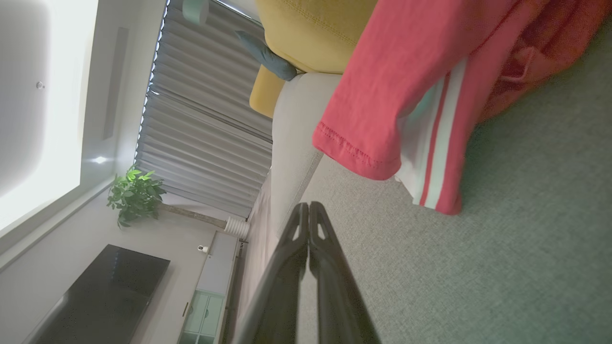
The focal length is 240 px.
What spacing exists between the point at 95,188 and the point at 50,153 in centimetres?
110.0

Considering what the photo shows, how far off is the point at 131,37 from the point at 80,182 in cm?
209.6

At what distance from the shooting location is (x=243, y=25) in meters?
3.176

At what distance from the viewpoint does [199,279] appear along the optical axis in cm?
258.9

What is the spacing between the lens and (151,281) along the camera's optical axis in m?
2.612

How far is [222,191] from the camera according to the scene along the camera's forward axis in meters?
4.259

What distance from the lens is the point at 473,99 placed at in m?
0.121

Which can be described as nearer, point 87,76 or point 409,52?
point 409,52

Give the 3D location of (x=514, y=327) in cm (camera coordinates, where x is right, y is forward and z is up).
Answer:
(10.4, 11.3, -6.8)

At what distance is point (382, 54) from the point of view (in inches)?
5.90

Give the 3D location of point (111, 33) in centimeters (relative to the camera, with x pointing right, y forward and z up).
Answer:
(-231.1, 266.4, 187.4)

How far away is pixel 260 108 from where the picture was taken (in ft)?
9.385

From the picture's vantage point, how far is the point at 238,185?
4.231m

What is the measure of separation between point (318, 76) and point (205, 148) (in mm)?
3331

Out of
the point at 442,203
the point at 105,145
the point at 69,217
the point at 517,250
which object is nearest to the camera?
the point at 517,250

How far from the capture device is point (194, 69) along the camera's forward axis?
3366mm

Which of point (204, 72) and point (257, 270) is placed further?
point (204, 72)

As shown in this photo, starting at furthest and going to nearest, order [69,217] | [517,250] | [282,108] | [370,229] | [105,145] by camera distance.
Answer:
1. [105,145]
2. [69,217]
3. [282,108]
4. [370,229]
5. [517,250]

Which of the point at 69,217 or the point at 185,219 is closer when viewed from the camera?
the point at 69,217

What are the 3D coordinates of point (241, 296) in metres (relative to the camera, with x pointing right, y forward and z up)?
(-0.708, 2.570, -1.154)

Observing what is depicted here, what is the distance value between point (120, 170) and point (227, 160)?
1.799 m

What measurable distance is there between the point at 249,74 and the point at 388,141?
151.53 inches

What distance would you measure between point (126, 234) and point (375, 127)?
3.809m
